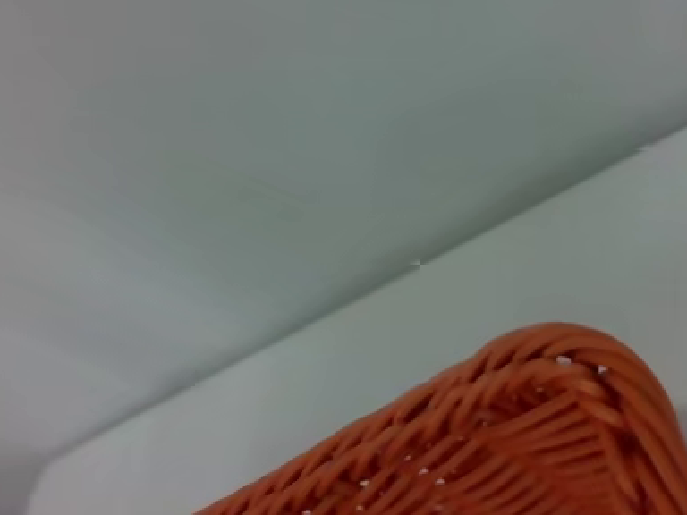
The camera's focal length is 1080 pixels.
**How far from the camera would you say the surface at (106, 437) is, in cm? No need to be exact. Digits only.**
74

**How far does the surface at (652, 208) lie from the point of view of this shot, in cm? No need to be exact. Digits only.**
40

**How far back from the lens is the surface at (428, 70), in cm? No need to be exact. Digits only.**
42

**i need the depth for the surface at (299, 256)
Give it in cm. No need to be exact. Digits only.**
54

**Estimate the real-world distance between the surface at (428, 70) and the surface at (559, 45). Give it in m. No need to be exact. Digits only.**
0.05

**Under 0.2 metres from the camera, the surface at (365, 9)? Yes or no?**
No

